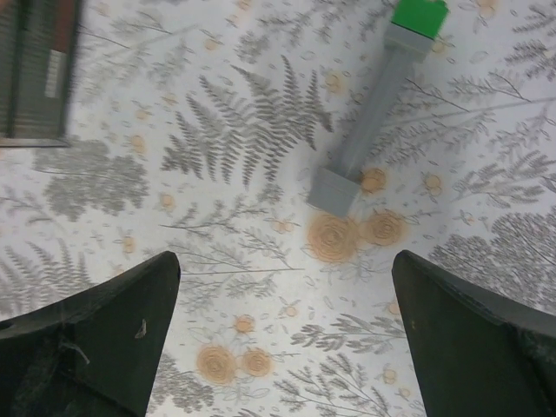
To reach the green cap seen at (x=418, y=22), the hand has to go right.
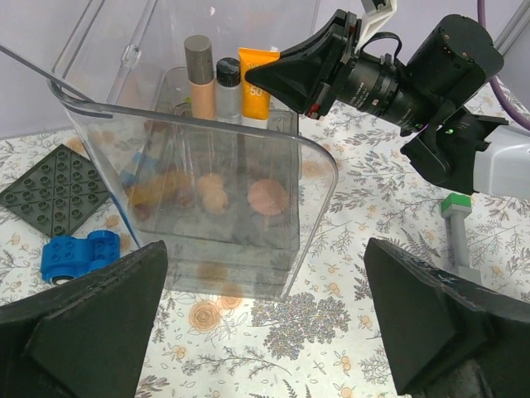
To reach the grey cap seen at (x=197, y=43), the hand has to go left.
